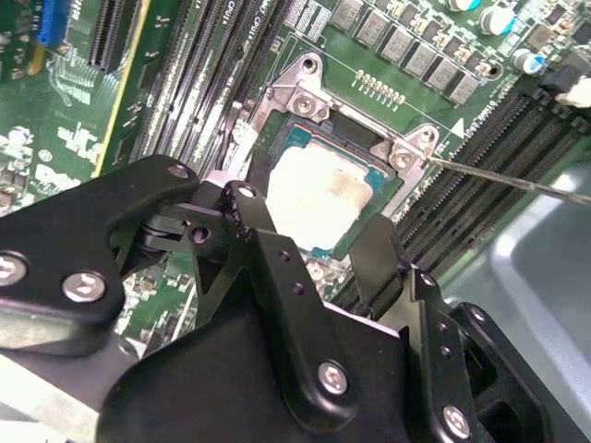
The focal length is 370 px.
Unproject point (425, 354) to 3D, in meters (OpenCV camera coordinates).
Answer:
(0.030, 0.031, 0.083)

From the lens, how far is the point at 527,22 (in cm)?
12.8

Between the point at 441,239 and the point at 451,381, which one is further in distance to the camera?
the point at 441,239

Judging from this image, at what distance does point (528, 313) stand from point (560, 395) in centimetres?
3.3

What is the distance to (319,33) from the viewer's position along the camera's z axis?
13.2 centimetres

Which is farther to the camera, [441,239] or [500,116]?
[441,239]

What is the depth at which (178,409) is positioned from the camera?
5.6 cm

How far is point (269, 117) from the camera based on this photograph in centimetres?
14.8

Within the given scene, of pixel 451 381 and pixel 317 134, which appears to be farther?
pixel 317 134

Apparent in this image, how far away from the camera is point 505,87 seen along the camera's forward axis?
0.461 ft

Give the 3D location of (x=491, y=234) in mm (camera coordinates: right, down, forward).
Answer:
(96, 8, 177)

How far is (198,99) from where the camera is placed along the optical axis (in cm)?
14.3

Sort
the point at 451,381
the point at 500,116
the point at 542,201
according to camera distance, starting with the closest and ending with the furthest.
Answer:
1. the point at 451,381
2. the point at 500,116
3. the point at 542,201

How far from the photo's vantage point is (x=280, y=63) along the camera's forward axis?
0.449 feet

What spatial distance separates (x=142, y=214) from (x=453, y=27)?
123 mm

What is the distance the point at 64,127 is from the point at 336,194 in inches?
4.66

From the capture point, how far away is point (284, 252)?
8.8cm

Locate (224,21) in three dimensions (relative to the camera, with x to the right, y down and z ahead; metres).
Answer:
(-0.025, -0.070, 0.129)

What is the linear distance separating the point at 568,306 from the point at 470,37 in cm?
10.8

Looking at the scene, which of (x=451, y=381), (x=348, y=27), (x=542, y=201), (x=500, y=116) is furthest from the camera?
(x=542, y=201)

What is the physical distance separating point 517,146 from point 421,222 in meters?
0.051

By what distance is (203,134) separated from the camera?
0.151 meters

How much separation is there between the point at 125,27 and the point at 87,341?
0.114 metres
